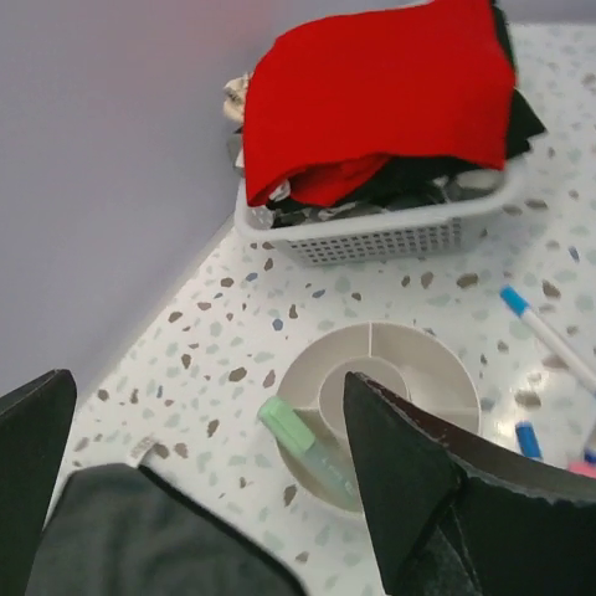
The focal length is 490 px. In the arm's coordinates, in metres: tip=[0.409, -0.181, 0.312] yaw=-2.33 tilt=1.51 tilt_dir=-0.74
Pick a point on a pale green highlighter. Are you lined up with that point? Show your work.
Pale green highlighter: pixel (329, 468)
Going straight down, the gripper lands at: (354, 563)
Gap right in the picture ≈ 0.002 m
Gap up in the picture ≈ 0.046 m
Picture right, in the arm's axes = (cos(yaw), sin(yaw)) = (cos(-2.33), sin(-2.33)) = (-0.688, -0.725)
Picture up, in the arm's axes = (-sin(yaw), cos(yaw)) = (0.725, -0.688)
Move = gap right · picture right + gap up · picture up = 0.002 · (-0.688, -0.725) + 0.046 · (0.725, -0.688) = (0.032, -0.033) m
Target = tip + move = (0.409, -0.181) + (0.032, -0.033) = (0.441, -0.214) m
Distance to move = √(0.032² + (-0.033)²) = 0.046 m
Lined up (within 0.02 m)? 0.046 ≥ 0.02, so no
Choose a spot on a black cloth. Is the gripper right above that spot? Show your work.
Black cloth: pixel (124, 534)
Going straight down, the gripper lands at: (354, 563)
Gap right in the picture ≈ -0.217 m
Gap up in the picture ≈ 0.040 m
Picture right, in the arm's axes = (cos(yaw), sin(yaw)) = (cos(-2.33), sin(-2.33)) = (-0.688, -0.725)
Picture up, in the arm's axes = (-sin(yaw), cos(yaw)) = (0.725, -0.688)
Move = gap right · picture right + gap up · picture up = -0.217 · (-0.688, -0.725) + 0.040 · (0.725, -0.688) = (0.178, 0.130) m
Target = tip + move = (0.409, -0.181) + (0.178, 0.130) = (0.587, -0.051) m
Distance to move = √(0.178² + 0.130²) = 0.220 m
Lined up (within 0.02 m)? 0.220 ≥ 0.02, so no
